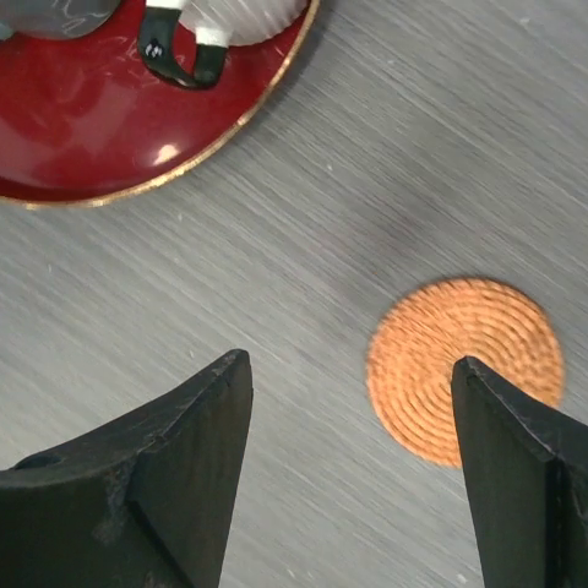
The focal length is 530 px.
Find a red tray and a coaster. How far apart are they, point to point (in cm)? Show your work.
Red tray: at (37, 125), depth ≈ 29.0 cm
Coaster: at (466, 317), depth ≈ 28.7 cm
Difference in the image plane ≈ 25.9 cm
Depth difference = 29.0 - 28.7 = 0.3 cm
Straight-line distance = sqrt(difference in the image plane^2 + depth difference^2) = sqrt(25.9^2 + 0.3^2) = 25.9 cm
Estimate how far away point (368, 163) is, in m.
0.284
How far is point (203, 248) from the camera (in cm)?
29.8
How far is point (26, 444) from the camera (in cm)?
32.5
